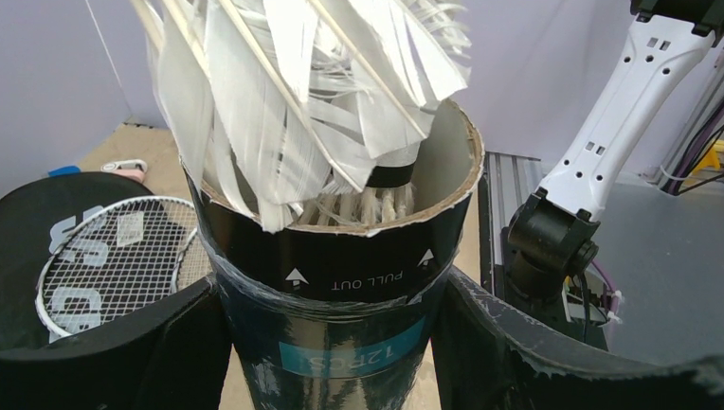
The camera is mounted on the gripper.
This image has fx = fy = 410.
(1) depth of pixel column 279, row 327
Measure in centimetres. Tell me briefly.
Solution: 9.3 cm from the camera.
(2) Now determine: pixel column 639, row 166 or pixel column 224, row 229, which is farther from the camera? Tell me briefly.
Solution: Looks like pixel column 639, row 166.
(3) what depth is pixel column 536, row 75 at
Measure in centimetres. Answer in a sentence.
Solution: That's 63.7 cm.
